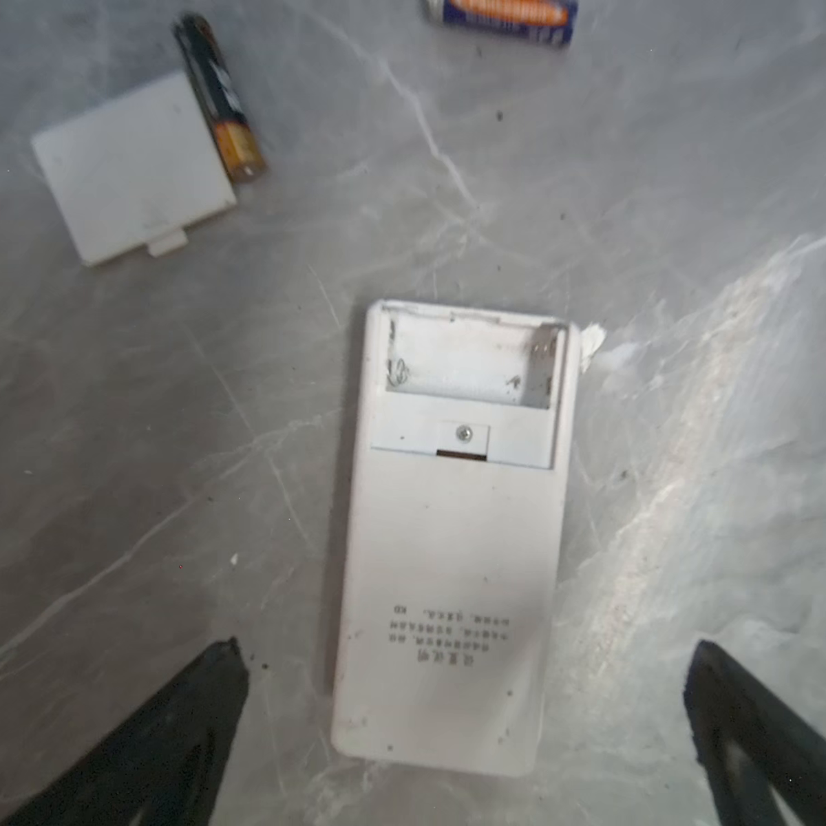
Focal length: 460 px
**Turn this picture through a full turn: is the loose cover seen at (131, 168) then on the left or right of it?**
left

**When the gripper slides sideways to push the black-and-orange battery seen at (221, 93), which side of the gripper trails, right or left, from the camera's view?**
right

**If a curtain were drawn across the photo starting from the right edge, would the loose cover seen at (131, 168) be hidden before the centre is?**
no

**To move the black-and-orange battery seen at (221, 93) away from the middle of the image, do I slide it left or right?**
left

